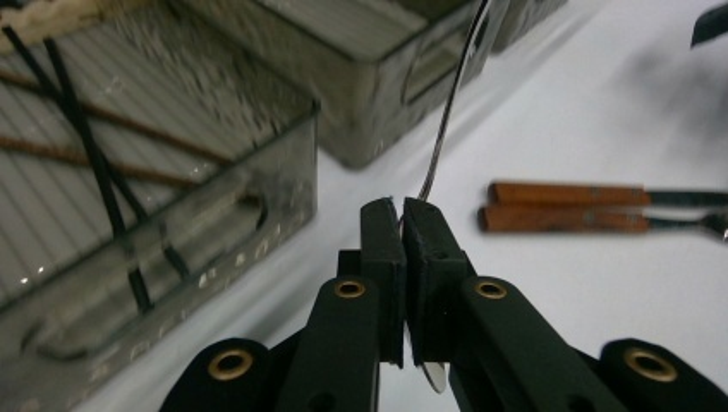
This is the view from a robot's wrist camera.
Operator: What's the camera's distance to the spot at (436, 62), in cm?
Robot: About 21.0 centimeters.
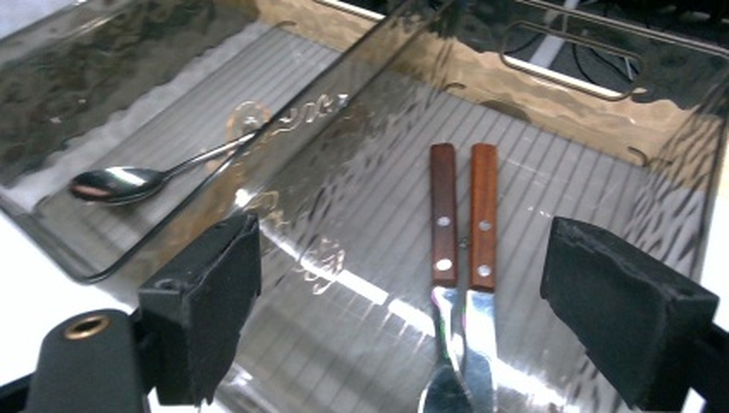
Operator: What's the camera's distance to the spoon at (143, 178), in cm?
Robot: About 23.8 centimeters.
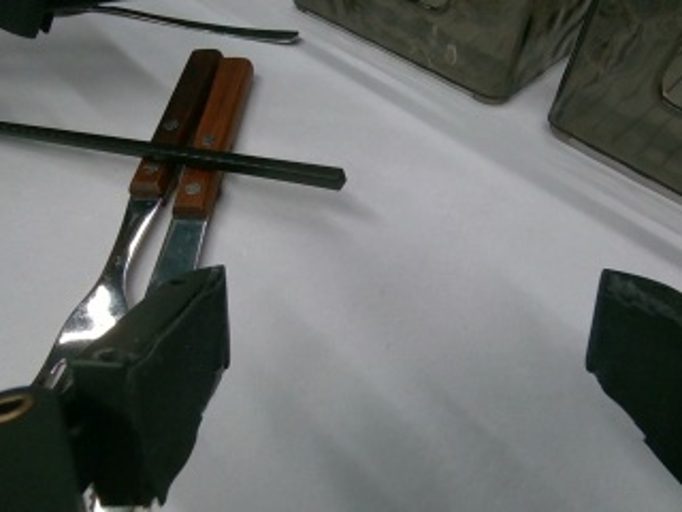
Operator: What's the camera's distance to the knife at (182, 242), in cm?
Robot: About 16.3 centimeters.
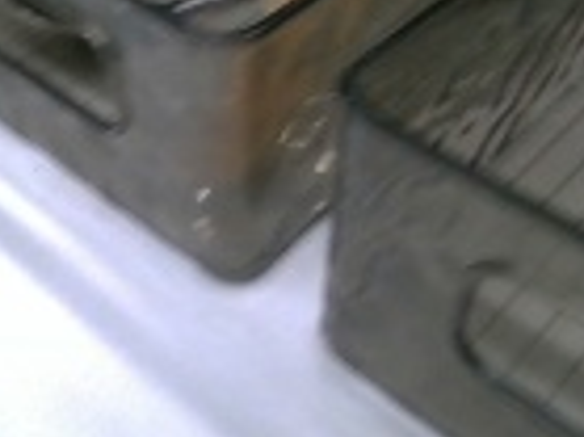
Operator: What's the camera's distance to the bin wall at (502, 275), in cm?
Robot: About 15.5 centimeters.
